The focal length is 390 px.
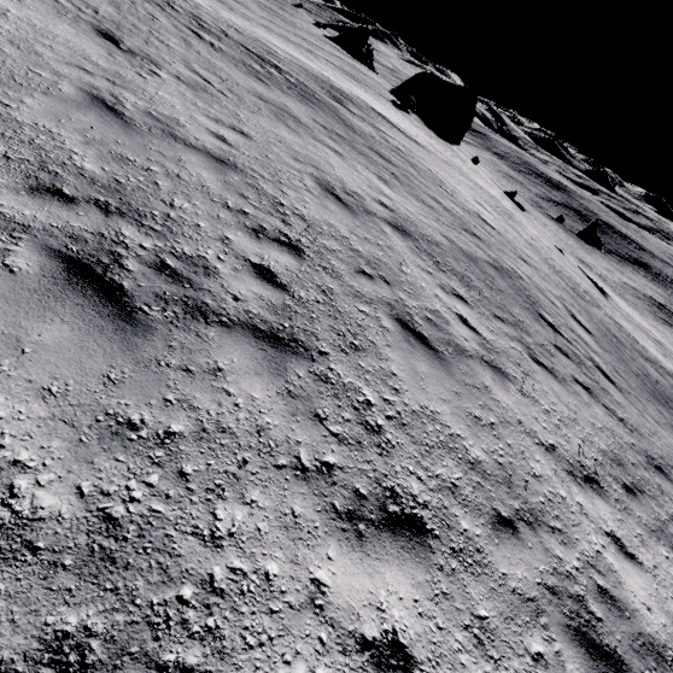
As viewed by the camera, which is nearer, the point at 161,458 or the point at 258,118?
the point at 161,458

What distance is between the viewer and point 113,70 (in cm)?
739

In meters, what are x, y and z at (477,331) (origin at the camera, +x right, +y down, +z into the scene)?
(2.72, -0.10, 7.35)

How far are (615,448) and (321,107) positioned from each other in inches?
579

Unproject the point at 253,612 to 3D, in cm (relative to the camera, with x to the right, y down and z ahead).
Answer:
(-50, 169, 235)

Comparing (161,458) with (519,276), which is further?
(519,276)

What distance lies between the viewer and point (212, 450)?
2.99 m

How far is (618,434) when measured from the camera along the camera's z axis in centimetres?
805

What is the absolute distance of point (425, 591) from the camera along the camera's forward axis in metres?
3.01

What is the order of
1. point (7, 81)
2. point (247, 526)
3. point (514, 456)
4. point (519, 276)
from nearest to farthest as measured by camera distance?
point (247, 526), point (514, 456), point (7, 81), point (519, 276)

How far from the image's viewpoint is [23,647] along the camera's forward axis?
185 centimetres

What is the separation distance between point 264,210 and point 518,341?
237 inches

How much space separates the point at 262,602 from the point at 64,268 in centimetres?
322

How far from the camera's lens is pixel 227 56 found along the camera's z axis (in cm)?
1335

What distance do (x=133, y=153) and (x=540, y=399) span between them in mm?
7569

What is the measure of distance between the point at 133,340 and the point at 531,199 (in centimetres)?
8415

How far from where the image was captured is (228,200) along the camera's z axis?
587cm

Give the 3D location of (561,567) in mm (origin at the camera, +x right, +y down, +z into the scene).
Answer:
(2379, 2442, 3950)

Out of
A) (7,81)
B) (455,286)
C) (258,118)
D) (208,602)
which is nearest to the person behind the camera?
(208,602)

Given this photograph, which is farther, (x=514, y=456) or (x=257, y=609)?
(x=514, y=456)

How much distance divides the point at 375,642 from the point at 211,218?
495cm

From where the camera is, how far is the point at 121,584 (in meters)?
2.17

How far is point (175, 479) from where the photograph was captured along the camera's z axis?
107 inches
